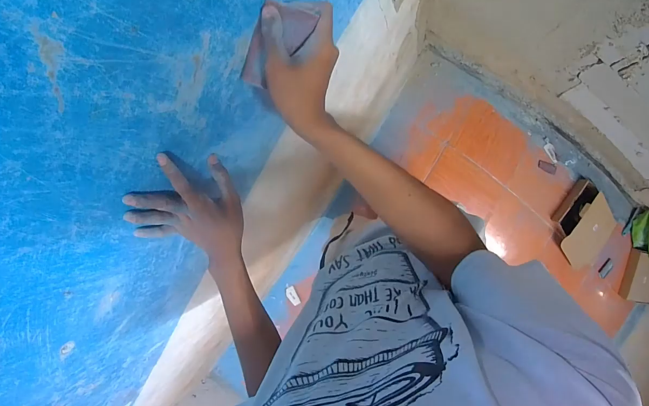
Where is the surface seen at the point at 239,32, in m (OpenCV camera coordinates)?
(-0.082, -0.177, 0.304)

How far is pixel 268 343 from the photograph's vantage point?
1.390ft

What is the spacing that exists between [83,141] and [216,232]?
0.716 feet

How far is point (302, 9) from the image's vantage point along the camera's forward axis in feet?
0.980

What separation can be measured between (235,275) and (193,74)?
253 millimetres

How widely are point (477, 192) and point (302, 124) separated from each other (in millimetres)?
1294

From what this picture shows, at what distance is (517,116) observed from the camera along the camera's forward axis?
51.62 inches

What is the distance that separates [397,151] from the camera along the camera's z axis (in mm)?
1477

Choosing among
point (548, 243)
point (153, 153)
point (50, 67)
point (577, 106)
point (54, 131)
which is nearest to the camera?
point (50, 67)

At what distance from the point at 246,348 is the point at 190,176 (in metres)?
0.247

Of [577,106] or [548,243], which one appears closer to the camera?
[577,106]

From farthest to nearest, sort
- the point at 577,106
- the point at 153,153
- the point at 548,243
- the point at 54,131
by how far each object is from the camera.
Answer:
the point at 548,243
the point at 577,106
the point at 153,153
the point at 54,131

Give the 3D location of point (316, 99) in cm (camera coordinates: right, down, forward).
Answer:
(-0.6, -11.0, 34.3)

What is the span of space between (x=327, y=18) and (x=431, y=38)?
47.43 inches

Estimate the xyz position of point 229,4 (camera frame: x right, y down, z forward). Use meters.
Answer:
(-0.082, -0.188, 0.263)

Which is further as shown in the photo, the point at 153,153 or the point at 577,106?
the point at 577,106

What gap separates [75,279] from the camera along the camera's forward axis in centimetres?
28.0

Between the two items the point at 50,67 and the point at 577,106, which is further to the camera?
the point at 577,106

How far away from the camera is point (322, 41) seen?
311 millimetres

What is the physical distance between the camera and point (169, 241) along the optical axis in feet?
1.412

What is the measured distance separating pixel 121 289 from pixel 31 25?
36.8cm

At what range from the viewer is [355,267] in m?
0.477

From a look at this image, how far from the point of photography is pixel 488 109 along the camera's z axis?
138.1 cm
